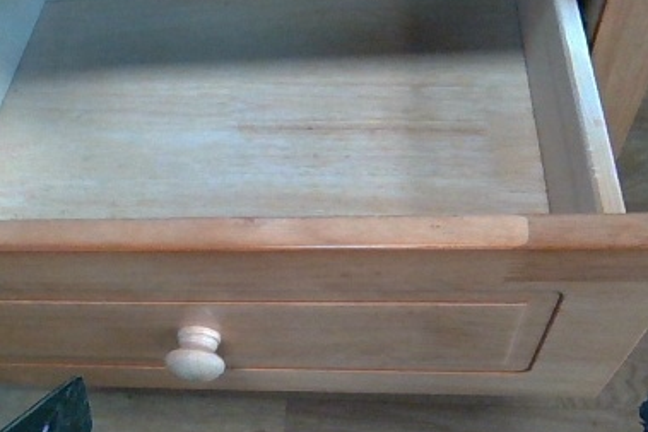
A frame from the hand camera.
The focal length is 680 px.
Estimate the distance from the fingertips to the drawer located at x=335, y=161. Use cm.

29.9

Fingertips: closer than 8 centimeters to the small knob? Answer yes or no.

No.

